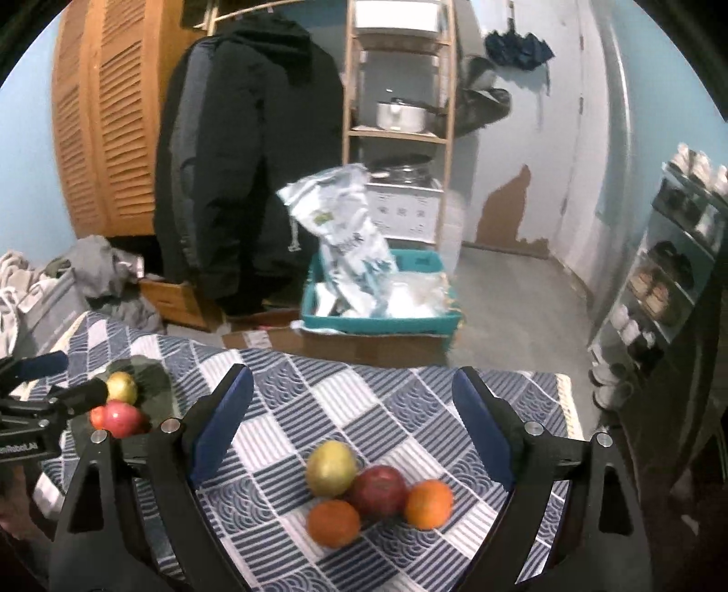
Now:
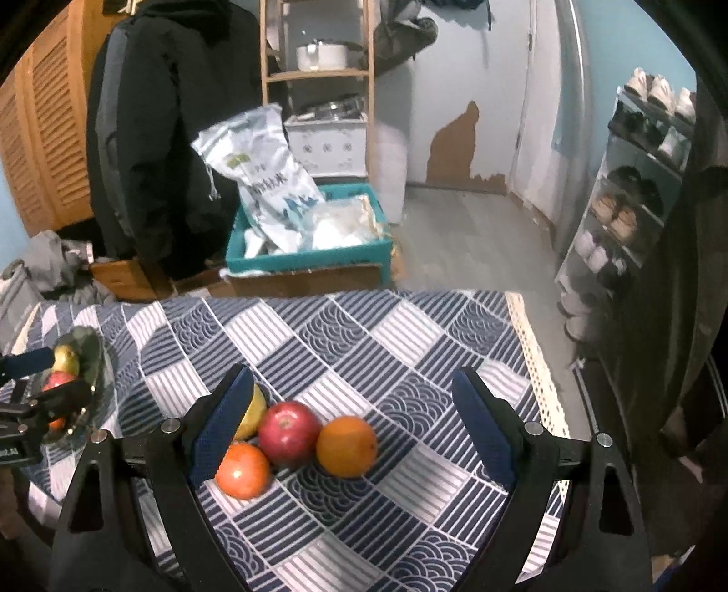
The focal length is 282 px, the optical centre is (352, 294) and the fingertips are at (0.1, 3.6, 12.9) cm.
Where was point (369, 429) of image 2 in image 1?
[450, 491]
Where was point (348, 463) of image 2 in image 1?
[428, 518]
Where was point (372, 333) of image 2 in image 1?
[448, 406]
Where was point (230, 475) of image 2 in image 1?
[324, 528]
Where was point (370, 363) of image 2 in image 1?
[445, 433]
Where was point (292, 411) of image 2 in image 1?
[387, 476]
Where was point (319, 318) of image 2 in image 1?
[403, 389]
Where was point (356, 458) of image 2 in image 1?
[435, 514]
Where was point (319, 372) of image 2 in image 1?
[400, 438]
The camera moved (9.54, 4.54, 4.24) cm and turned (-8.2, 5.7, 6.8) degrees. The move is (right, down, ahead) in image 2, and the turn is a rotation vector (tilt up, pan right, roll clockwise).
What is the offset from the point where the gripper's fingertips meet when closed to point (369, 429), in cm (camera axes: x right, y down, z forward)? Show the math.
Same point in image 1: (450, 491)
Lens distortion: too large to triangulate
Depth by eye ≈ 25.4 cm
Right of the camera ≈ 1.7 cm
Down from the camera ≈ 13.2 cm
From the fingertips = (right, down, depth) - fingertips = (1.7, 13.2, 25.4) - (0.1, 3.6, 12.9) = (1.6, 9.6, 12.5) cm
Between the fingers? no
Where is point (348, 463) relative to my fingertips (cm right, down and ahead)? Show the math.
Same point in image 1: (428, 518)
Lens distortion: too large to triangulate
Depth by eye ≈ 22.6 cm
Right of the camera ≈ -0.3 cm
Down from the camera ≈ 15.5 cm
From the fingertips = (right, down, depth) - fingertips = (-0.3, 15.5, 22.6) - (0.1, 3.6, 12.9) = (-0.4, 11.9, 9.7) cm
Between the fingers? no
